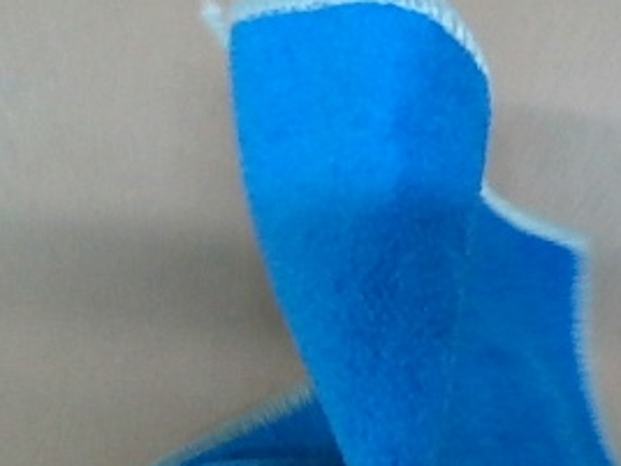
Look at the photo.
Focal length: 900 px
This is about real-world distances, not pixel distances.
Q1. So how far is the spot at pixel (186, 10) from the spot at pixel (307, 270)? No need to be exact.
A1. Around 7 inches.

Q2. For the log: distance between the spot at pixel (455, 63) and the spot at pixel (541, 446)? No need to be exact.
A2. 4 inches or so.

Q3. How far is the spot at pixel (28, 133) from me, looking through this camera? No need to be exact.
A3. Its depth is about 13 inches.

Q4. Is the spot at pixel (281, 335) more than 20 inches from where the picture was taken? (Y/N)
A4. N

